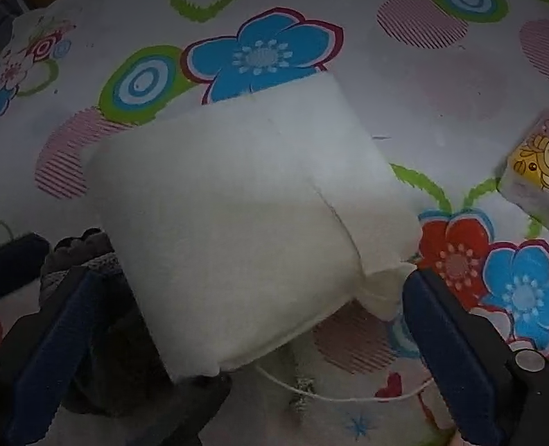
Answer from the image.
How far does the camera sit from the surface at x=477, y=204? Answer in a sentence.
Seen from the camera, the surface at x=477, y=204 lies at a depth of 15.3 centimetres.
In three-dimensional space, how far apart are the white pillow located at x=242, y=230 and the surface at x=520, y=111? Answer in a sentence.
distance from the white pillow located at x=242, y=230 to the surface at x=520, y=111 is roughly 14.6 centimetres
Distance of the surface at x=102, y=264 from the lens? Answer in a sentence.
The estimated depth of the surface at x=102, y=264 from the camera is 12.2 centimetres.
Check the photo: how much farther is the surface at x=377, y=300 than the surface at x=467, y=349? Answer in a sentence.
The extra depth of the surface at x=377, y=300 over the surface at x=467, y=349 is 4.4 centimetres.
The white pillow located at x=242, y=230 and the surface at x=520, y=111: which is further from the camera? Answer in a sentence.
As for the white pillow located at x=242, y=230 and the surface at x=520, y=111, the farther away is the surface at x=520, y=111.
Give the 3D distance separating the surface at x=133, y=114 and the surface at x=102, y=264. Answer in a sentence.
The actual distance between the surface at x=133, y=114 and the surface at x=102, y=264 is close to 11.2 centimetres.
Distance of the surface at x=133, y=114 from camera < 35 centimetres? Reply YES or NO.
YES
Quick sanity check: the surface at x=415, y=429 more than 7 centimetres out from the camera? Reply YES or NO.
YES
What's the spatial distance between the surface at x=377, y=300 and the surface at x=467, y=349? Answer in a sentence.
Between the surface at x=377, y=300 and the surface at x=467, y=349, the distance is 4.6 centimetres.
